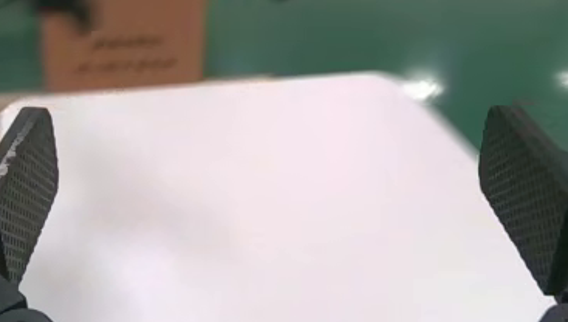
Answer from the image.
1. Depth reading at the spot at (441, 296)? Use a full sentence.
The spot at (441, 296) appears at a camera distance of 0.680 m.
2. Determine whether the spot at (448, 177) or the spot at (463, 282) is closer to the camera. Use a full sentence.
Measured from the camera, the closer of the spot at (448, 177) and the spot at (463, 282) is the spot at (463, 282).
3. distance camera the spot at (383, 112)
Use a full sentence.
The depth of the spot at (383, 112) is 0.923 m.
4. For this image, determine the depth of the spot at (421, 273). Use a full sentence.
The camera is separated from the spot at (421, 273) by 0.699 m.
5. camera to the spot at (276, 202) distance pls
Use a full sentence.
The range from the camera to the spot at (276, 202) is 0.772 m.
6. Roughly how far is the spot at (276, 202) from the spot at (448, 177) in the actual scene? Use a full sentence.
distance from the spot at (276, 202) to the spot at (448, 177) is roughly 0.212 m
